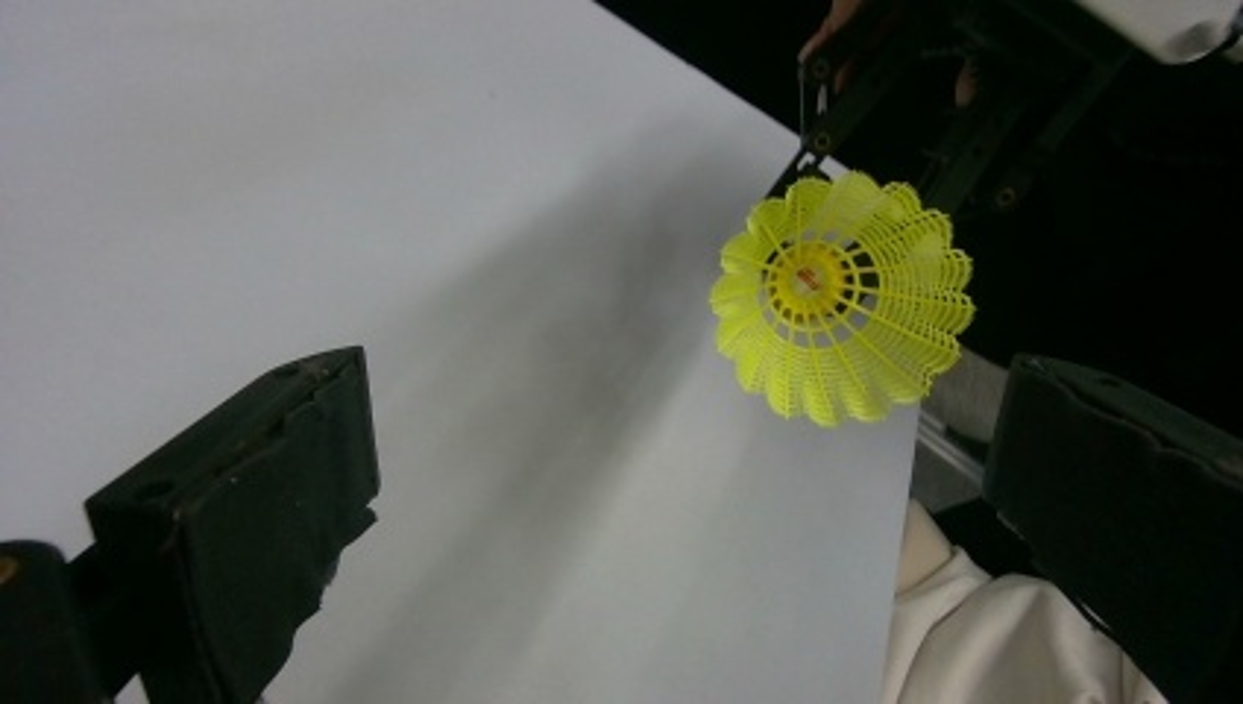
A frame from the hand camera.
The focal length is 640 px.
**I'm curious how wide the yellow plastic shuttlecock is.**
approximately 2.5 inches

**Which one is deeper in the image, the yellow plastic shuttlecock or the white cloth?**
the white cloth

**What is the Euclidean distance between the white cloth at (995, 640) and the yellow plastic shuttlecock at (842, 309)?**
approximately 9.4 inches

